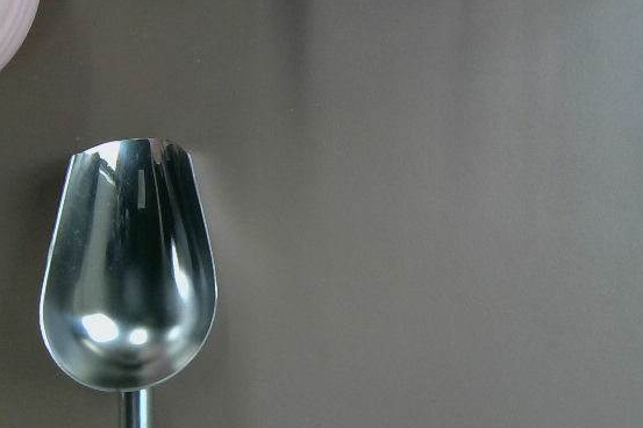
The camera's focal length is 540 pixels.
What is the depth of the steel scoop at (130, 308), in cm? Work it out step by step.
Actual size ≈ 9.9 cm
Edge pixels: (40, 291), (212, 324)
Apparent size = √((212 − 40)² + (324 − 291)²) = 175 px
Depth = focal length × actual size / apparent size = 540 × 9.9 / 175 = 30.5 cm
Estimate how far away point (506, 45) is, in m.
0.370
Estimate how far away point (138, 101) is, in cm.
34.7
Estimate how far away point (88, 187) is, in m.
0.322
